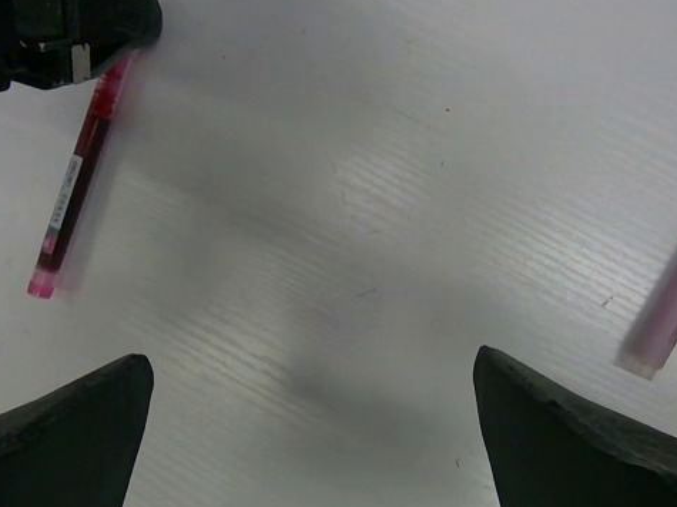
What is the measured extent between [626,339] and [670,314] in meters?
0.017

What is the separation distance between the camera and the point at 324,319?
21.6cm

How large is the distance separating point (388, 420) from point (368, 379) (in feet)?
0.058

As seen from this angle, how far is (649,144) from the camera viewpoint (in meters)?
0.198

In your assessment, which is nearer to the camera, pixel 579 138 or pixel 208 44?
pixel 579 138

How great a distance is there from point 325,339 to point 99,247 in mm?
101

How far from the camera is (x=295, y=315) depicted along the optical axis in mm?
218

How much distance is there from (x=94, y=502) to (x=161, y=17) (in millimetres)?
178

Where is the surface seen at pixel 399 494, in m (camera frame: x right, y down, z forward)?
(0.024, 0.094, 0.212)

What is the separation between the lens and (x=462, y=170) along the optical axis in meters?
0.208

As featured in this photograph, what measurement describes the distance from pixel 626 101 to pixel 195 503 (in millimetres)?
224

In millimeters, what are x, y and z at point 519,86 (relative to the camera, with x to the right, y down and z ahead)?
(64, -59, 205)

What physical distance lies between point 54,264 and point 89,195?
0.102 feet

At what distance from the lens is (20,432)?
89mm

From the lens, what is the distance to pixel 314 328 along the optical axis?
0.217 metres

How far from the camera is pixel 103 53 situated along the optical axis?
18.0cm

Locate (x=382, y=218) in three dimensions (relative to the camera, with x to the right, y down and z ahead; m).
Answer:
(0.016, -0.013, 0.213)

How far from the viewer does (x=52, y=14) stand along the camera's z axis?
128 millimetres

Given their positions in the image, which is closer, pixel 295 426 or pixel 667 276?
pixel 667 276

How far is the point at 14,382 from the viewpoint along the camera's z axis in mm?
237
